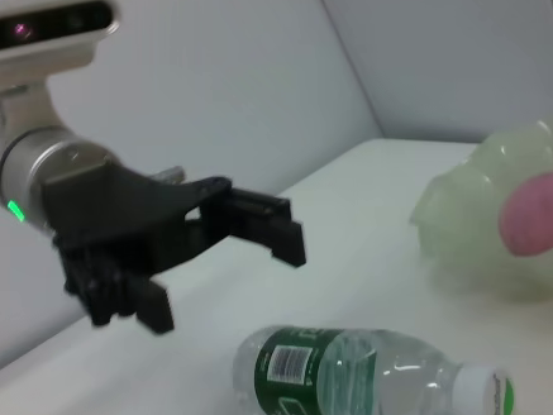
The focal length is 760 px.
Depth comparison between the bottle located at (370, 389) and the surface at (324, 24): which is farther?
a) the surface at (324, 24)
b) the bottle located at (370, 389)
a)
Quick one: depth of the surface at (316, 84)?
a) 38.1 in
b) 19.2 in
a)
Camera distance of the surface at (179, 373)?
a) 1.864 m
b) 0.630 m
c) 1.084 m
b)
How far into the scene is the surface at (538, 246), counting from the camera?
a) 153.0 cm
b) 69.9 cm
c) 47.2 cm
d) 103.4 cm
c)
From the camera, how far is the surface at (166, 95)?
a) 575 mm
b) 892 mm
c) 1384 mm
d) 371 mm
b)
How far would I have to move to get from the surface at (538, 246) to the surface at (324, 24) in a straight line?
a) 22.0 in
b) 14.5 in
a)
